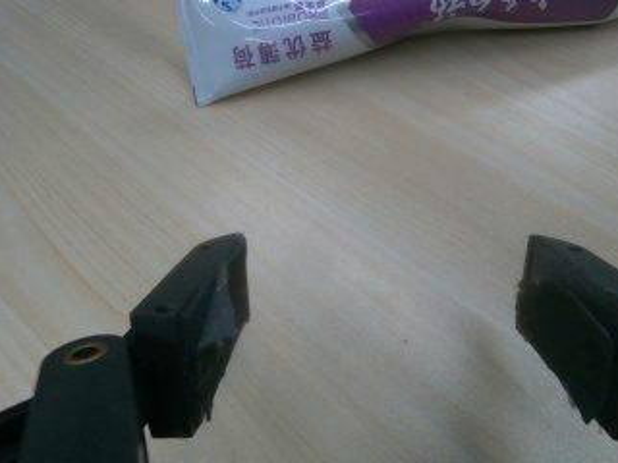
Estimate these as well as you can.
**Estimate the camera's range to the tube at 391,29.
[A] 32.4 cm [B] 8.1 cm [C] 16.2 cm**
[C] 16.2 cm

**Ranking the spot at 389,53 and the spot at 128,321 by distance from the camera, which comes out farther?
[A] the spot at 128,321 [B] the spot at 389,53**
[B] the spot at 389,53

**Find the distance between the spot at 253,172 and the spot at 607,394.
[A] 12.6 cm [B] 3.2 cm [C] 5.1 cm [D] 8.0 cm**
[A] 12.6 cm

**I need the actual distance from the tube at 391,29 to the spot at 493,384, not the on-screen one.
[A] 18.8 cm [B] 9.5 cm [C] 13.3 cm [D] 26.5 cm**
[C] 13.3 cm

**Is the spot at 530,274 less than 10 cm out from the lens?
[A] Yes [B] No**
[A] Yes

